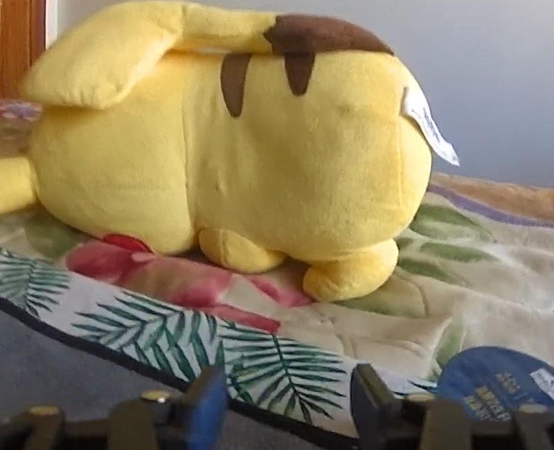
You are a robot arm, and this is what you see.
Question: If I'm looking through this camera, how far away is point column 164, row 312, in centimetres?
Answer: 32.6 centimetres

Question: Does point column 18, row 204 appear deeper in the image than point column 309, row 191? Return a boolean.
Answer: true

Question: Which object, point column 444, row 49 or point column 536, row 318, has more distance to the camera?
Answer: point column 444, row 49

Question: What depth does the camera see point column 346, row 377 at, in centimetres?
Answer: 28.2 centimetres

Question: In this photo, does point column 19, row 274 lie less than 20 centimetres from the point the shot was taken from? Return a boolean.
Answer: false

Question: Estimate the true distance between point column 164, row 312 and point column 346, row 377. (Unit: centimetres)
Answer: 12.6 centimetres

